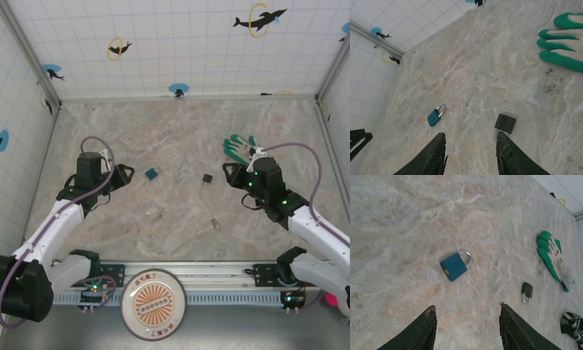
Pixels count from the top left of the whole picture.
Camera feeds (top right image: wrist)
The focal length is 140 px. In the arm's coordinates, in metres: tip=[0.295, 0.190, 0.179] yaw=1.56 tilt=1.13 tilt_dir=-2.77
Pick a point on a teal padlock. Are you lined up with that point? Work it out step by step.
Teal padlock: pixel (434, 116)
Where the gripper would land if lowered straight down: (542, 157)
Error right in the image ≈ -0.240 m
Error up in the image ≈ 0.111 m
Image right, in the arm's axes = (cos(yaw), sin(yaw)) = (cos(1.56), sin(1.56)) = (0.011, 1.000)
Image up, in the arm's axes = (-sin(yaw), cos(yaw)) = (-1.000, 0.011)
Move = error right × image right + error up × image up = -0.240 × (0.011, 1.000) + 0.111 × (-1.000, 0.011) = (-0.114, -0.239) m
Goal = tip + move = (0.295, 0.190) + (-0.114, -0.239) = (0.181, -0.049) m
Length of the move = √((-0.114)² + (-0.239)²) = 0.265 m
Lined up (within 0.02 m)? 0.265 ≥ 0.02, so no
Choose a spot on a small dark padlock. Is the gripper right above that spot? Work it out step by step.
Small dark padlock: pixel (504, 124)
Where the gripper would land if lowered straight down: (542, 157)
Error right in the image ≈ -0.047 m
Error up in the image ≈ 0.056 m
Image right, in the arm's axes = (cos(yaw), sin(yaw)) = (cos(1.56), sin(1.56)) = (0.011, 1.000)
Image up, in the arm's axes = (-sin(yaw), cos(yaw)) = (-1.000, 0.011)
Move = error right × image right + error up × image up = -0.047 × (0.011, 1.000) + 0.056 × (-1.000, 0.011) = (-0.057, -0.046) m
Goal = tip + move = (0.295, 0.190) + (-0.057, -0.046) = (0.238, 0.144) m
Length of the move = √((-0.057)² + (-0.046)²) = 0.073 m
Lined up (within 0.02 m)? 0.073 ≥ 0.02, so no
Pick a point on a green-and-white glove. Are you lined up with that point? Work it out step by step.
Green-and-white glove: pixel (561, 47)
Where the gripper would land if lowered straight down: (542, 157)
Error right in the image ≈ 0.076 m
Error up in the image ≈ 0.159 m
Image right, in the arm's axes = (cos(yaw), sin(yaw)) = (cos(1.56), sin(1.56)) = (0.011, 1.000)
Image up, in the arm's axes = (-sin(yaw), cos(yaw)) = (-1.000, 0.011)
Move = error right × image right + error up × image up = 0.076 × (0.011, 1.000) + 0.159 × (-1.000, 0.011) = (-0.158, 0.078) m
Goal = tip + move = (0.295, 0.190) + (-0.158, 0.078) = (0.137, 0.268) m
Length of the move = √((-0.158)² + 0.078²) = 0.176 m
Lined up (within 0.02 m)? 0.176 ≥ 0.02, so no
